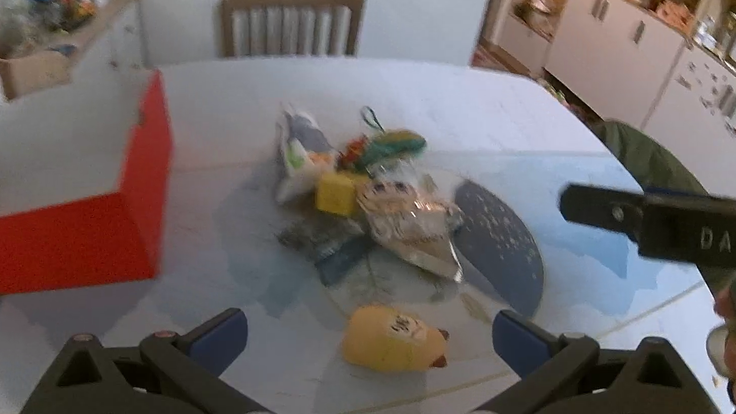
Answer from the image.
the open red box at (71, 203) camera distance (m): 0.21
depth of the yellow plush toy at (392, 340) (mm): 253
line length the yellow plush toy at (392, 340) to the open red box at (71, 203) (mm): 253
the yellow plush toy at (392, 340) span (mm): 77
